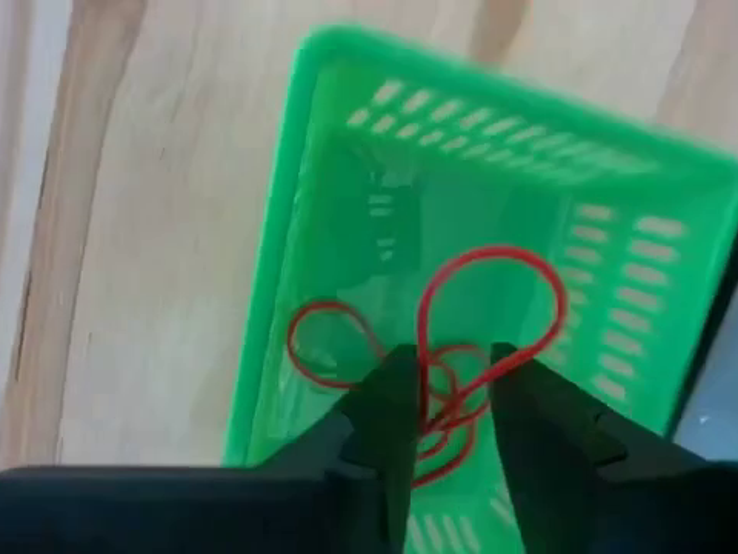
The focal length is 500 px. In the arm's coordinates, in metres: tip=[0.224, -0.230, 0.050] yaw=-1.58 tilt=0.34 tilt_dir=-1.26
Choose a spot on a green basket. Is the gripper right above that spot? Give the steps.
Green basket: pixel (443, 162)
Where the gripper would land: (388, 299)
Error right in the image ~ 0.019 m
Error up in the image ~ 0.043 m
Image right, in the arm's axes = (cos(yaw), sin(yaw)) = (cos(-1.58), sin(-1.58)) = (-0.009, -1.000)
Image up, in the arm's axes = (-sin(yaw), cos(yaw)) = (1.000, -0.009)
Move = error right * image right + error up * image up = 0.019 * (-0.009, -1.000) + 0.043 * (1.000, -0.009) = (0.043, -0.019) m
Target = tip + move = (0.224, -0.230) + (0.043, -0.019) = (0.267, -0.249) m
Length of the move = sqrt(0.043**2 + (-0.019)**2) = 0.047 m
Lined up (within 0.02 m)? 0.047 >= 0.02, so no
